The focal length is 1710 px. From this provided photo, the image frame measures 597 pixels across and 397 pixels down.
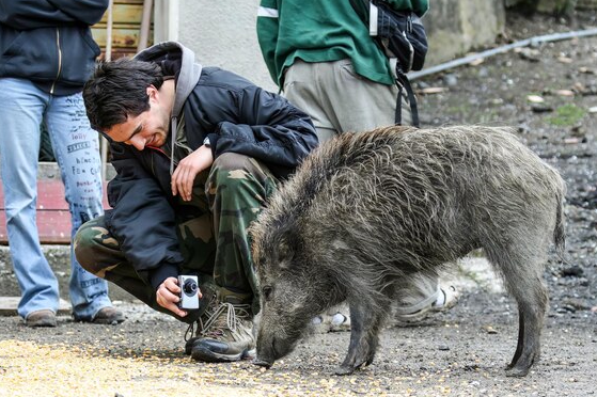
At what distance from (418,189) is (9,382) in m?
1.73

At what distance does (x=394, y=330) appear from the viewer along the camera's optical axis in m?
8.80

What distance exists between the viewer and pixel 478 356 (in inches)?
288

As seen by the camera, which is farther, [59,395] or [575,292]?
[575,292]

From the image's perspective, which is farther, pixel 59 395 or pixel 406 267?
pixel 406 267

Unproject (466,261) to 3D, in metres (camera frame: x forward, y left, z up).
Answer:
(11.29, -1.11, -0.42)

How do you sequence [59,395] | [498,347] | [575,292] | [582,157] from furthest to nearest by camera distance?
1. [582,157]
2. [575,292]
3. [498,347]
4. [59,395]

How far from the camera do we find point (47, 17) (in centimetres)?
876

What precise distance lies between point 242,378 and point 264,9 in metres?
2.90

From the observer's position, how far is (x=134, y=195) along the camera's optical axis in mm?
7074

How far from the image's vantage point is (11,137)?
871 cm

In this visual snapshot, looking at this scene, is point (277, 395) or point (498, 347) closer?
point (277, 395)

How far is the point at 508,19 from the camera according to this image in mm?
21225

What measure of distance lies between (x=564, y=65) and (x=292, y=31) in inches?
448

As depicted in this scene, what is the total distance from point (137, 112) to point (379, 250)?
1.11 meters

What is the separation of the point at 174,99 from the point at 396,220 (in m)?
1.09

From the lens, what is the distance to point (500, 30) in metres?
20.5

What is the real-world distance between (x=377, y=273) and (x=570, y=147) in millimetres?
8882

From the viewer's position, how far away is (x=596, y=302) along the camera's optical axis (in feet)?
32.5

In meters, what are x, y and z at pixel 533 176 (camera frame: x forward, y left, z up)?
(6.43, -0.88, 0.08)

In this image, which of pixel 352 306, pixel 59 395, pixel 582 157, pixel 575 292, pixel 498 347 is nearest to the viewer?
pixel 59 395

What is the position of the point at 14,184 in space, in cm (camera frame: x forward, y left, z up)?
(883, 147, 7)

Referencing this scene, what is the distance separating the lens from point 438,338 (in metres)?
8.37
